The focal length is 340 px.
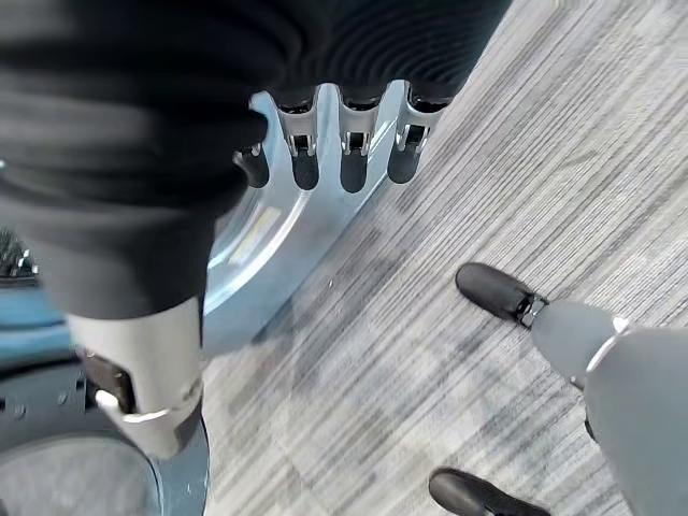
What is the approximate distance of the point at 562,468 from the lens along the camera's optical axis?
0.484 metres

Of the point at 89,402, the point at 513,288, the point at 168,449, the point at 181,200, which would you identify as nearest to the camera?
the point at 181,200

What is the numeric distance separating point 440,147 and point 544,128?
151mm

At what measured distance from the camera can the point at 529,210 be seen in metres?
0.516

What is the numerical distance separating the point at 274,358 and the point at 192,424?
0.586 m

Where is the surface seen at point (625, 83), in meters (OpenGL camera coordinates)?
(0.430, 0.275, -0.484)

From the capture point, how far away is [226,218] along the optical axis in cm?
37.2

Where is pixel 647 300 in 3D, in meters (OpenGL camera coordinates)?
(0.436, -0.036, -0.460)

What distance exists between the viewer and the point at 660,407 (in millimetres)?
164

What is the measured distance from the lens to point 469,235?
0.542 m

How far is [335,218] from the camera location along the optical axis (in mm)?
492

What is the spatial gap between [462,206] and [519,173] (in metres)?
0.094

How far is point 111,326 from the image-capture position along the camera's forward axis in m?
0.065

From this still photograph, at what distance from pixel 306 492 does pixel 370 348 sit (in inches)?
11.62

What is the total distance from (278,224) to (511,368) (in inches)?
16.02

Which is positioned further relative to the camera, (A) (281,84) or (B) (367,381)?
(B) (367,381)

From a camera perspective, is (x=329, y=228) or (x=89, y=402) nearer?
(x=89, y=402)

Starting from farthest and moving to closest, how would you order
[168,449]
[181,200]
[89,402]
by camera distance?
[89,402]
[168,449]
[181,200]

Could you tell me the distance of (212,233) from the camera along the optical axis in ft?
0.225

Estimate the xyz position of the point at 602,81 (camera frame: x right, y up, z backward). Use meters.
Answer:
(0.404, 0.283, -0.494)

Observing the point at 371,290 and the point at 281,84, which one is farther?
the point at 371,290

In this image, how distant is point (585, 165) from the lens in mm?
495

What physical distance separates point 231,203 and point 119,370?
0.141ft
